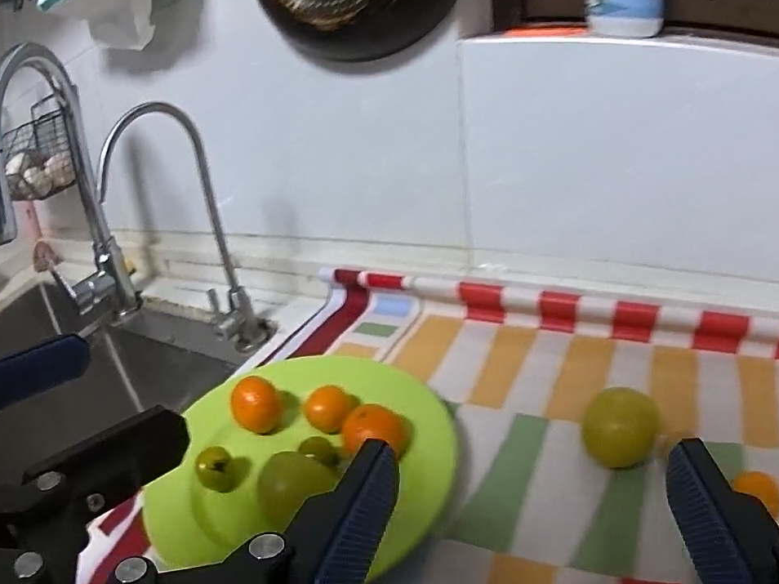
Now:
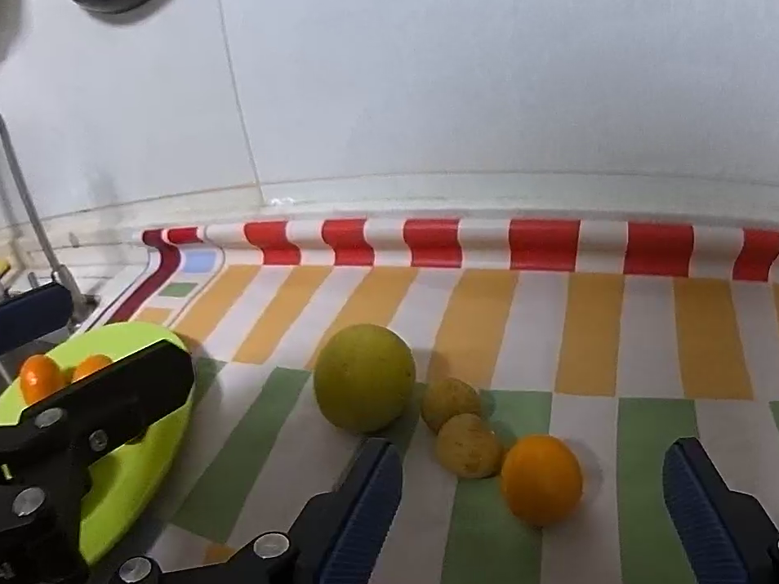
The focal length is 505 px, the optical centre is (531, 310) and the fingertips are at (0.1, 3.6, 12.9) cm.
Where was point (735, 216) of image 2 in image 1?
out of view
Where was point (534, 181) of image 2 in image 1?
[717, 281]
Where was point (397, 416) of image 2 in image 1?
[644, 458]
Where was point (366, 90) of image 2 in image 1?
[593, 190]
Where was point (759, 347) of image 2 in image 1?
out of view
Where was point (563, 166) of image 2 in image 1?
[741, 272]
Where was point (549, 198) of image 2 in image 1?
[726, 295]
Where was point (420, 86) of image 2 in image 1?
[641, 196]
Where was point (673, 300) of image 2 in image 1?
out of view
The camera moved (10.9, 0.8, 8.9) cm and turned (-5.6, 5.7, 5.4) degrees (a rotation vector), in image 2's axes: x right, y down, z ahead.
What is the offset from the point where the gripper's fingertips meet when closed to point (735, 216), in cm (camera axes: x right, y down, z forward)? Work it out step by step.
In image 1: out of view, so can't triangulate
Depth ≈ 30.9 cm
Right of the camera ≈ 13.4 cm
Down from the camera ≈ -6.2 cm
Offset = (right, down, depth) - fingertips = (13.4, -6.2, 30.9) - (0.1, 3.6, 12.9) = (13.3, -9.8, 18.0) cm
Between the fingers? no
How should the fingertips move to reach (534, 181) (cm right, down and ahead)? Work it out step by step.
In image 1: (717, 281)
Lens distortion: too large to triangulate
Depth ≈ 32.3 cm
Right of the camera = (x - centre x) * depth / focal length = (534 - 531) * 32.3 / 505 = 0.2 cm
Down from the camera = (y - centre y) * depth / focal length = (181 - 310) * 32.3 / 505 = -8.3 cm
Offset = (right, down, depth) - fingertips = (0.2, -8.3, 32.3) - (0.1, 3.6, 12.9) = (0.1, -11.9, 19.4) cm
Between the fingers? no
